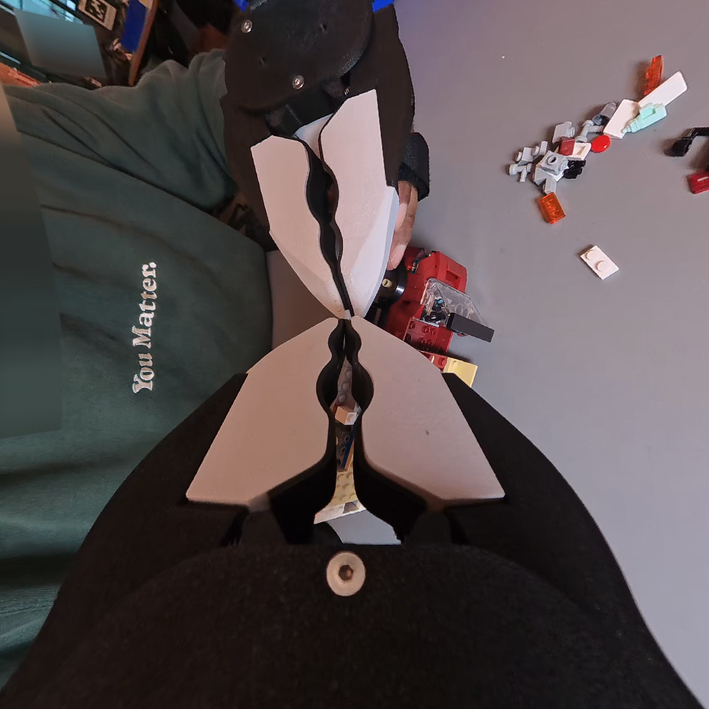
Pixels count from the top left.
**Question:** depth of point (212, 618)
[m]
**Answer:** Approximately 0.046 meters.

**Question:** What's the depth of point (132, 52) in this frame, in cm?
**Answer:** Roughly 236.7 centimeters from the viewpoint.

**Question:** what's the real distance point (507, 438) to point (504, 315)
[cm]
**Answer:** Close to 14.5 centimeters.

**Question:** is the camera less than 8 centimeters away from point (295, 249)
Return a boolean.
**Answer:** false

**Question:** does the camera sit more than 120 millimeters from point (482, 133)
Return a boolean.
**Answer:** true

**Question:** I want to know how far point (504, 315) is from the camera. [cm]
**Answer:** About 20.4 centimeters.

